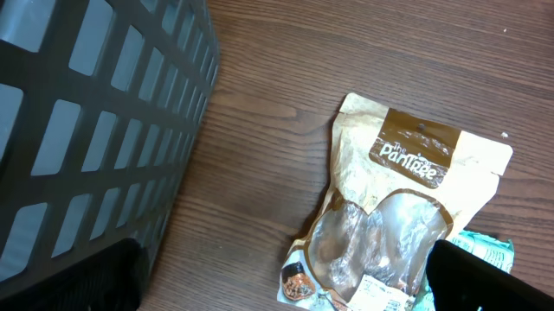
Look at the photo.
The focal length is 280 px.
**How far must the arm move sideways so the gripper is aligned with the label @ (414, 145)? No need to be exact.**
5 in to the right

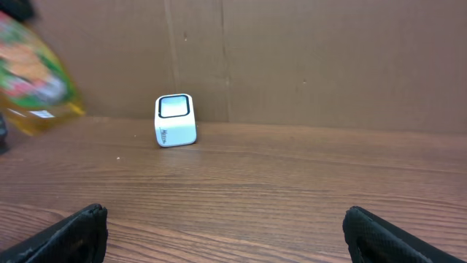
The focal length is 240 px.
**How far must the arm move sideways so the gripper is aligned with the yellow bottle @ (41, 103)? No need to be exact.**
7 in to the left

